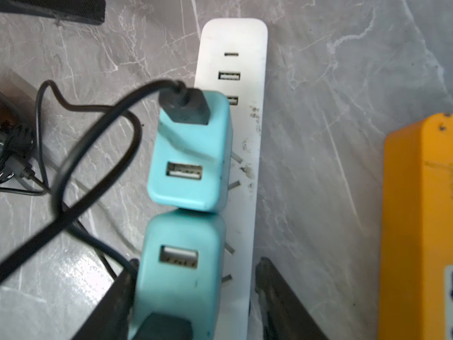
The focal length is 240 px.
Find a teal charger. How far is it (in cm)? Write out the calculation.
Location: (182, 256)
Edges: (138, 273), (221, 286)
Apparent size = √((221 − 138)² + (286 − 273)²) = 84 px
Actual size ≈ 2.7 cm
Depth = focal length × actual size / apparent size = 240 × 2.7 / 84 = 7.7 cm
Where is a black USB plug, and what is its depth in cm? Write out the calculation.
Location: (185, 105)
Edges: (159, 101), (207, 105)
Apparent size = √((207 − 159)² + (105 − 101)²) = 48 px
Actual size ≈ 1.6 cm
Depth = focal length × actual size / apparent size = 240 × 1.6 / 48 = 8.0 cm
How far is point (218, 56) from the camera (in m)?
0.141
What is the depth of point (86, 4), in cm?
11.8
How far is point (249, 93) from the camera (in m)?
0.133
